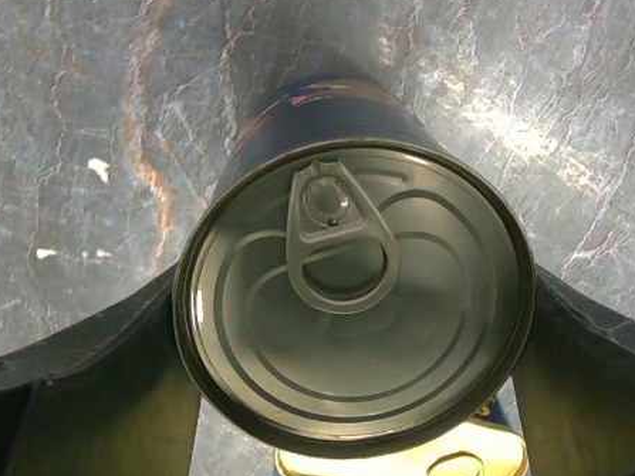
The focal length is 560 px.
Operator: How far is the spot at <80, 361> from me, looking through this camera in millimeters?
Robot: 85 mm
Operator: What distance is the spot at <377, 80> from the camera at in millimeters?
Robot: 214 mm
Operator: For the spot at <510, 51> and the spot at <281, 444>, how much farther from the camera is the first in millimeters?
Robot: 82 mm
Operator: Need depth of the spot at <223, 211> from the camera. (Unit: millimeters)
Robot: 112 mm
